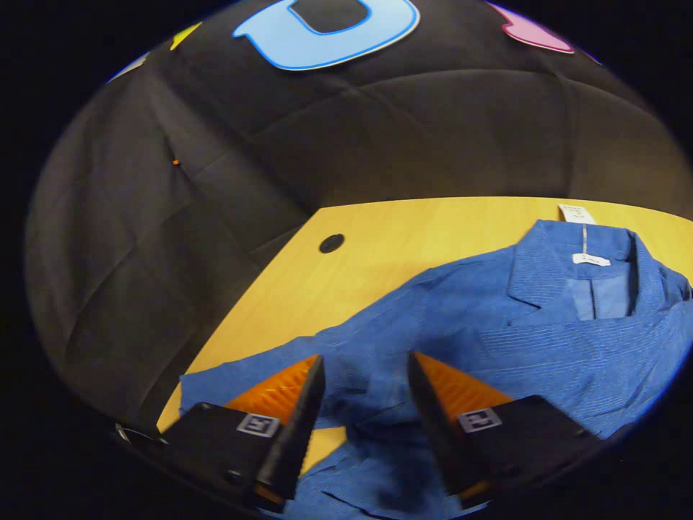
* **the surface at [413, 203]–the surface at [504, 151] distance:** 206 millimeters.
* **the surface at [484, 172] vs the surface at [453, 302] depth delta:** 83 millimeters.
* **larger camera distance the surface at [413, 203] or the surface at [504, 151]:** The surface at [413, 203].
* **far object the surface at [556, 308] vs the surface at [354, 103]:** The surface at [354, 103].
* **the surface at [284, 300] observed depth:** 354 millimeters.
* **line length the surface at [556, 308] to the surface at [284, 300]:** 367 millimeters.
